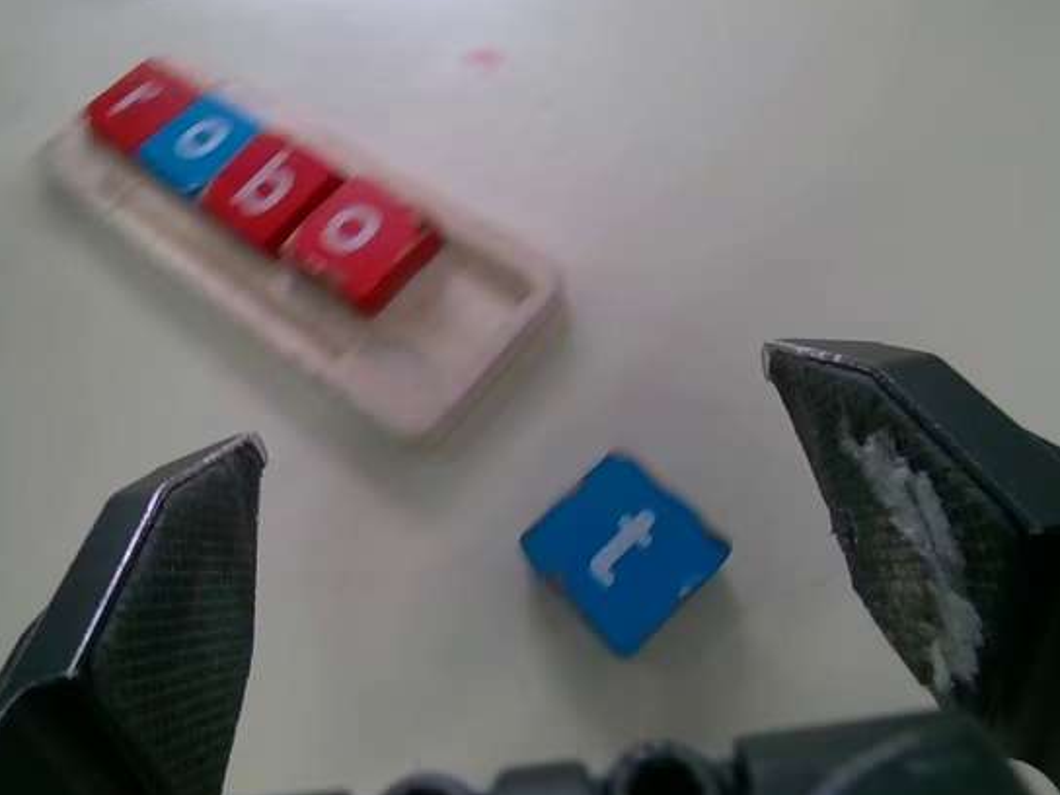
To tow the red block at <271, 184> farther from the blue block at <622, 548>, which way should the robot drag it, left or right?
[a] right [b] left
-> [b]
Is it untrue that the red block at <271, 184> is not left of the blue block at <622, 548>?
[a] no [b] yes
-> [b]
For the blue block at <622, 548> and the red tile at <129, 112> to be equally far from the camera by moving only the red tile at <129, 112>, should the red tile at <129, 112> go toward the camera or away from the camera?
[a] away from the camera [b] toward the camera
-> [b]
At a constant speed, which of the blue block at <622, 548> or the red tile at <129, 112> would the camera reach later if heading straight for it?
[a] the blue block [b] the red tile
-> [b]
